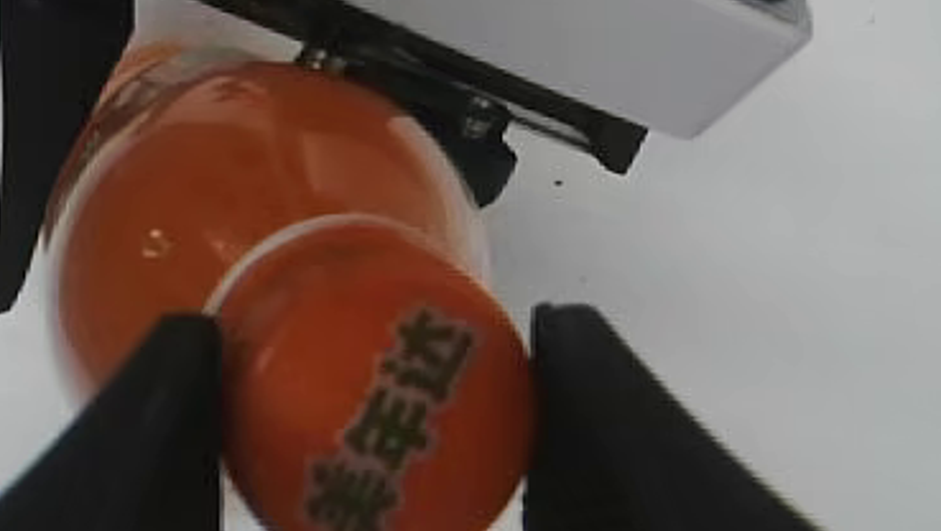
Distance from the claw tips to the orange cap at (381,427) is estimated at 0.9 cm.
